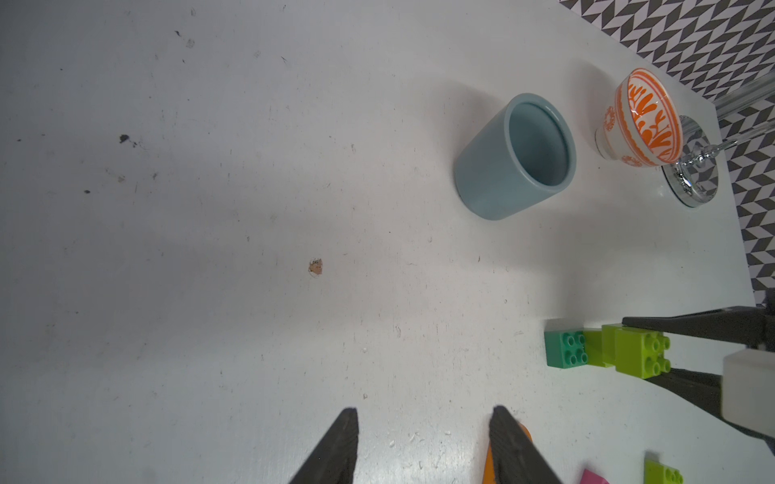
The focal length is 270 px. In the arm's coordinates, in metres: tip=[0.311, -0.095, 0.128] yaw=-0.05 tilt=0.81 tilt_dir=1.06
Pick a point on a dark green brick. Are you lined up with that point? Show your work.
Dark green brick: at (566, 350)
Where the gripper would land, going straight down: (345, 370)
Offset right in the image ≈ 0.208 m
Offset up in the image ≈ 0.009 m
Image right, in the arm's axes = (cos(yaw), sin(yaw)) = (cos(-0.05), sin(-0.05)) = (0.999, -0.050)
Image up, in the arm's axes = (-sin(yaw), cos(yaw)) = (0.050, 0.999)
Move = offset right × image right + offset up × image up = 0.208 × (0.999, -0.050) + 0.009 × (0.050, 0.999) = (0.208, -0.001) m
Goal = tip + move = (0.311, -0.095) + (0.208, -0.001) = (0.519, -0.096) m
Distance to move = √(0.208² + (-0.001)²) = 0.208 m
Lined up (within 0.02 m)? 0.208 ≥ 0.02, so no
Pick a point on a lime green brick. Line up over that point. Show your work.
Lime green brick: at (595, 348)
Where the gripper would land, going straight down: (345, 370)
Offset right in the image ≈ 0.234 m
Offset up in the image ≈ 0.011 m
Image right, in the arm's axes = (cos(yaw), sin(yaw)) = (cos(-0.05), sin(-0.05)) = (0.999, -0.050)
Image up, in the arm's axes = (-sin(yaw), cos(yaw)) = (0.050, 0.999)
Move = offset right × image right + offset up × image up = 0.234 × (0.999, -0.050) + 0.011 × (0.050, 0.999) = (0.234, -0.001) m
Goal = tip + move = (0.311, -0.095) + (0.234, -0.001) = (0.545, -0.096) m
Distance to move = √(0.234² + (-0.001)²) = 0.234 m
Lined up to begin with (within 0.02 m)? 0.234 ≥ 0.02, so no
